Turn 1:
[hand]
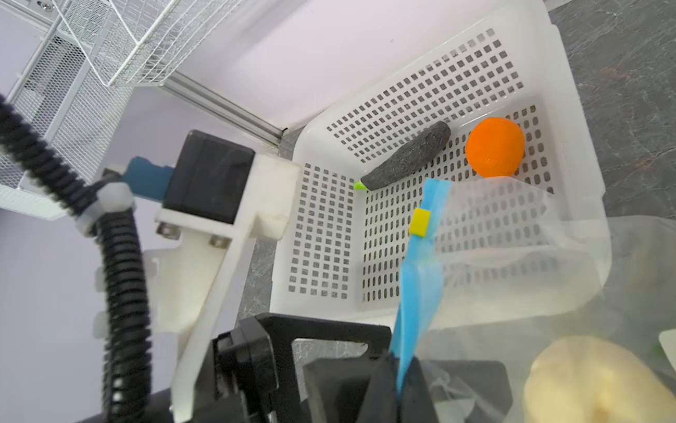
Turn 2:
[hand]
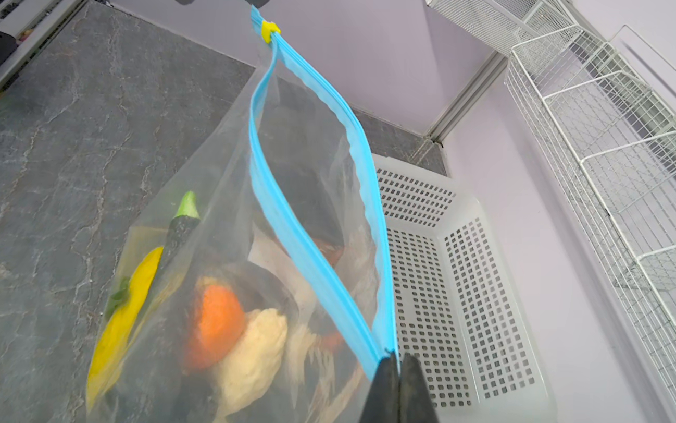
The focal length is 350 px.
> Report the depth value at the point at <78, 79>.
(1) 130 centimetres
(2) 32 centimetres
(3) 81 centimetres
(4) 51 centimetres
(4)
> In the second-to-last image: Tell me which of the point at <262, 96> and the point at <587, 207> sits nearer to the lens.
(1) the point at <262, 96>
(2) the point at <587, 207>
(2)
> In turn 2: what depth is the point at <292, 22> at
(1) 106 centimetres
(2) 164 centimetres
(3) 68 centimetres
(3)
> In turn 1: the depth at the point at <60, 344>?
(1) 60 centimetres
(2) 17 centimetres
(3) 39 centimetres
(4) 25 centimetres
(1)
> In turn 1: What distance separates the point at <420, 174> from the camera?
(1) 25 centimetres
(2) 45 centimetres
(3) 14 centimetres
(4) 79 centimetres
(2)
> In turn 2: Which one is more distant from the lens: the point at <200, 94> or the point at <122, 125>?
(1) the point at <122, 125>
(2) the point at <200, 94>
(2)
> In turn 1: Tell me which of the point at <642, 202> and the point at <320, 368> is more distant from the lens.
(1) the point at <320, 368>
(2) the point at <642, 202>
(2)
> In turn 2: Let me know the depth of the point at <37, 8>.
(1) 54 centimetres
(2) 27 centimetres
(1)
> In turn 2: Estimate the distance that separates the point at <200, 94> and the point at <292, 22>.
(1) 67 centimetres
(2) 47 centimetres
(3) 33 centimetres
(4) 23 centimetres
(4)
